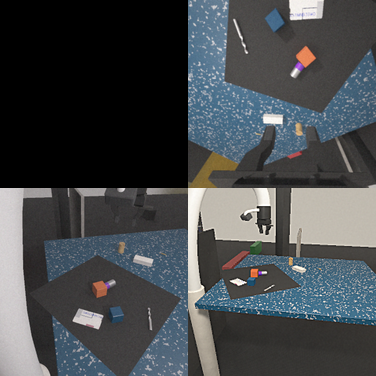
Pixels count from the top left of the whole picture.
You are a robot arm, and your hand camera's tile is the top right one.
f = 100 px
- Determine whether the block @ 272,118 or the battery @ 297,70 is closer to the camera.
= battery
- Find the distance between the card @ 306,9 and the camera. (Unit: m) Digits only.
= 0.251
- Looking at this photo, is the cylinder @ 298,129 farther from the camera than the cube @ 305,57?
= yes
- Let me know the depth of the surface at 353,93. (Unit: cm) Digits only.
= 36.4
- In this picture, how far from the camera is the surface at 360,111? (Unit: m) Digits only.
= 0.407
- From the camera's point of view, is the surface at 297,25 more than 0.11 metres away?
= yes
